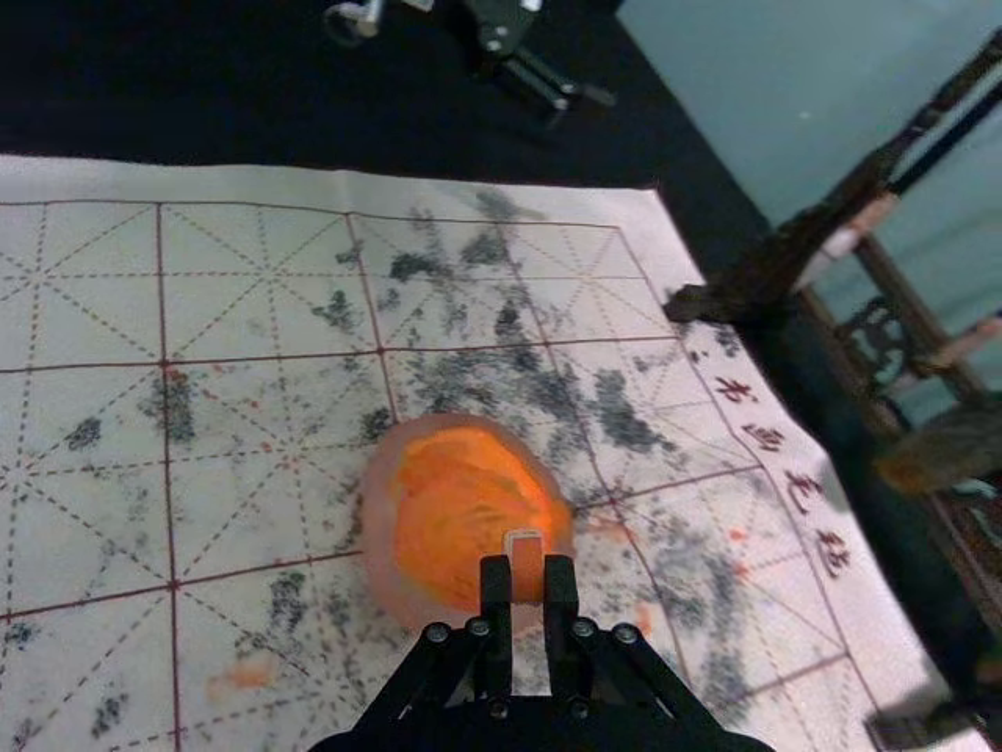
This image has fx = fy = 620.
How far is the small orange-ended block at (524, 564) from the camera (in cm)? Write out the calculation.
Actual size ≈ 1.8 cm
Edge pixels: (524, 530), (524, 603)
Apparent size = 603 - 530 = 73 px
Distance = focal length × actual size / apparent size = 620 × 1.8 / 73 = 15.3 cm
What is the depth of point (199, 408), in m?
0.27
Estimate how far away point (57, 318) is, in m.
0.27
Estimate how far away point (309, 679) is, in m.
0.22
